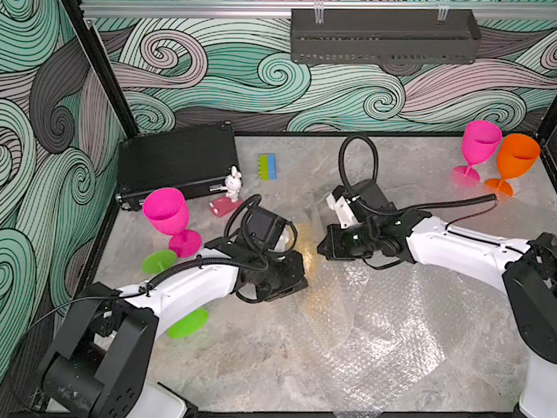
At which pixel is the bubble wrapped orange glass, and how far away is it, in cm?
(517, 155), 97.9 cm
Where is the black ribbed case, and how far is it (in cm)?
(198, 158), 119.7 cm
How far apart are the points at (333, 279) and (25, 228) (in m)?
0.604
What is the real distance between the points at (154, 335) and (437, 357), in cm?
55.5
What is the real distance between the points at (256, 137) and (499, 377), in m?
0.826
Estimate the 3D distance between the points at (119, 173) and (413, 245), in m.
0.778
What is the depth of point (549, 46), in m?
1.064
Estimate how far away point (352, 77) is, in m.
1.136
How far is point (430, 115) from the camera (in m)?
1.232
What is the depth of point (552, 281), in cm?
55.3
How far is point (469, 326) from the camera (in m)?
0.878
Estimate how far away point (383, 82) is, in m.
1.172
